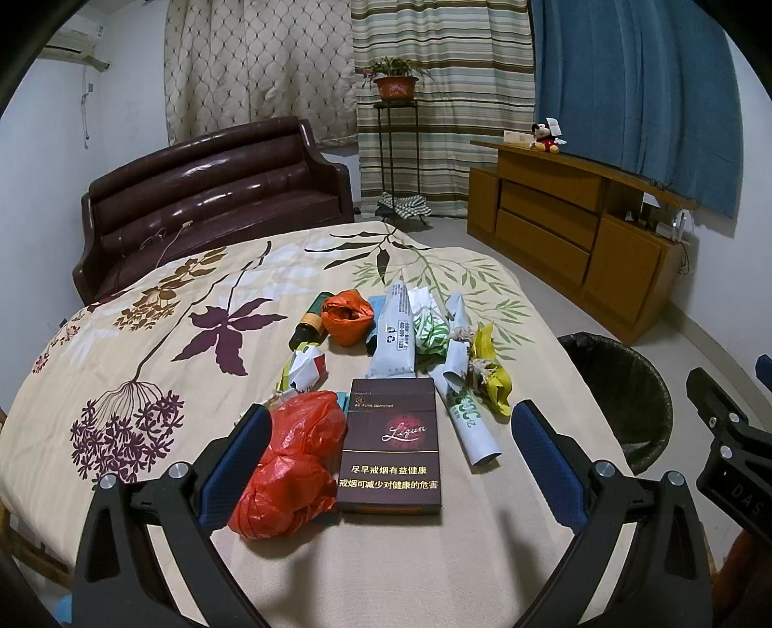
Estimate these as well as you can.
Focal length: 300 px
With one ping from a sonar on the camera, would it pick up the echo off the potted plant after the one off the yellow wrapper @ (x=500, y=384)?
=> yes
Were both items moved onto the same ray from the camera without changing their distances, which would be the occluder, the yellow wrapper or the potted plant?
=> the yellow wrapper
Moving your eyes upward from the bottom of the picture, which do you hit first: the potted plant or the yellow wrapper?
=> the yellow wrapper
